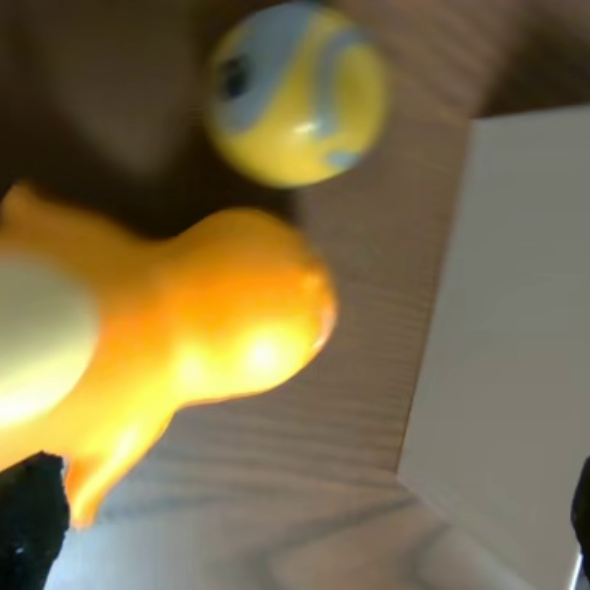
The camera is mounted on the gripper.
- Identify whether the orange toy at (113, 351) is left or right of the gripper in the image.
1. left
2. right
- 1
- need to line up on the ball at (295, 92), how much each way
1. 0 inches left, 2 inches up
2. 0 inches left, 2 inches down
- 1
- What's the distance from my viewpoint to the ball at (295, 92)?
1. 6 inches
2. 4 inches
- 1
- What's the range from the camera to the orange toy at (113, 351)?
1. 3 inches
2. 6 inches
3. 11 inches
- 2
